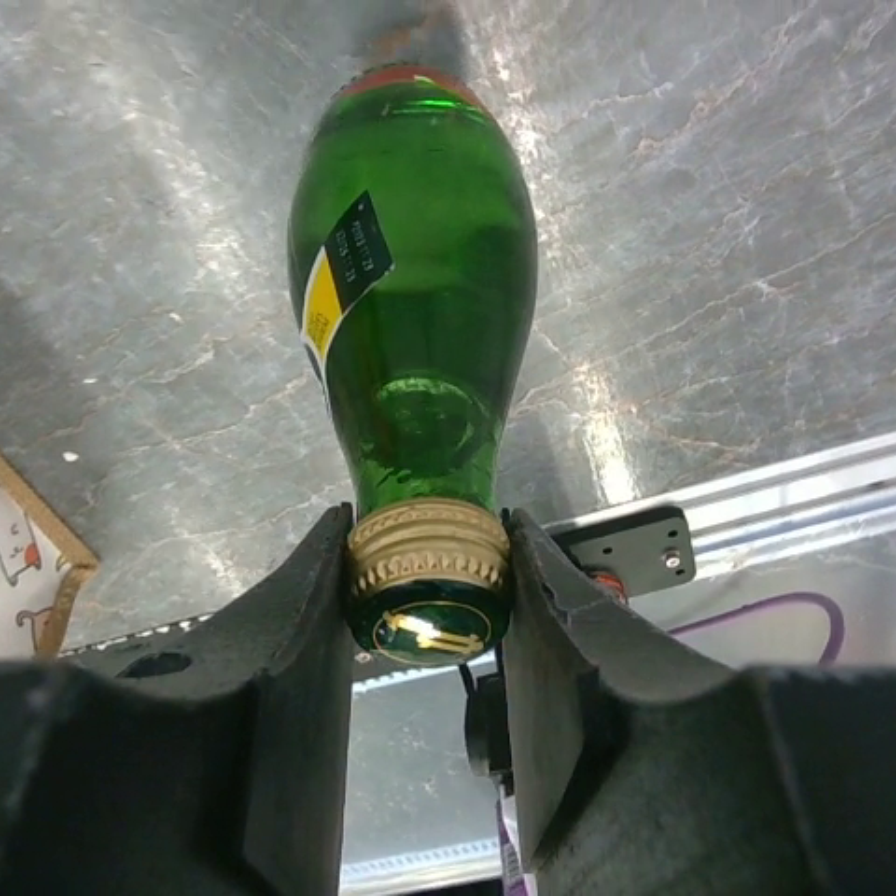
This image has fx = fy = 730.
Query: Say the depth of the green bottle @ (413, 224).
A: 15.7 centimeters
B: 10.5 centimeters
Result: A
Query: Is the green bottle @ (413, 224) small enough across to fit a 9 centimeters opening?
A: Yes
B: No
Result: A
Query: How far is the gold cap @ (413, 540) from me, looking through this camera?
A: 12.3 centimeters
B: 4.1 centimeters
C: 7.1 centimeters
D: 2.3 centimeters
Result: A
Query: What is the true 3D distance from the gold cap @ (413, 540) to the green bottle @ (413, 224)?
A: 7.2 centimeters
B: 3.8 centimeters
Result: A
